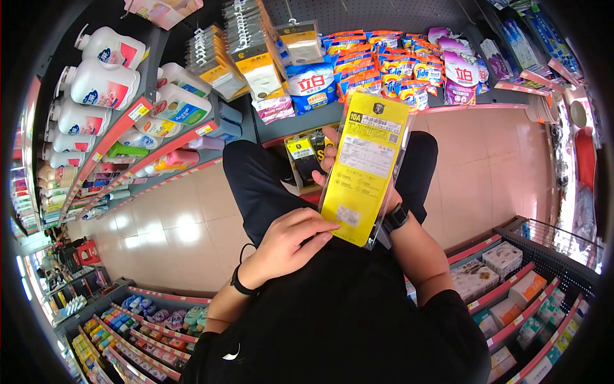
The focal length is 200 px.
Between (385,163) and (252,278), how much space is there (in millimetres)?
276

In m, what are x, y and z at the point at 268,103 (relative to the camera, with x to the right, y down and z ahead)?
(-0.191, -0.405, 0.812)

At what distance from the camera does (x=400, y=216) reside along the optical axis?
13.03 inches

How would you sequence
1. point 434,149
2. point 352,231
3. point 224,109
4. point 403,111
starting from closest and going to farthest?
point 403,111 → point 352,231 → point 434,149 → point 224,109

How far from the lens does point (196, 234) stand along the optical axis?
4.230 feet

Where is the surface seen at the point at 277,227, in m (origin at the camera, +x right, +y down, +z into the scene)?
(-0.050, 0.051, 0.287)

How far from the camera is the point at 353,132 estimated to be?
0.29m

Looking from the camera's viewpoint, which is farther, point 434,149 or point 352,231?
point 434,149

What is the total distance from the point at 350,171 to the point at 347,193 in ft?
0.12

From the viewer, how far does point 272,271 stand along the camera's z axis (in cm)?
28.2

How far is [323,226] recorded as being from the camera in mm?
287

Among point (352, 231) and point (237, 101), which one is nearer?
point (352, 231)

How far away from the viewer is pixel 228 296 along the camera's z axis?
12.11 inches

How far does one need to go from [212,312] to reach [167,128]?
568mm

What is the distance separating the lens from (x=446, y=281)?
0.28 m

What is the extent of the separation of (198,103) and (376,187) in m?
0.54

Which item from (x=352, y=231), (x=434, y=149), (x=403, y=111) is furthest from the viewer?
(x=434, y=149)

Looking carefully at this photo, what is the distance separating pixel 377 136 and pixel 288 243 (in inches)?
8.00

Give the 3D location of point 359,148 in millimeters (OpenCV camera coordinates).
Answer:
(74, -68, 289)

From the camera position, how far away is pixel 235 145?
57.7 centimetres

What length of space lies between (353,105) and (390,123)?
2.54 inches

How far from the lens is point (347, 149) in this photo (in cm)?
29.5

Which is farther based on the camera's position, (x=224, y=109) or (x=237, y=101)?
(x=237, y=101)
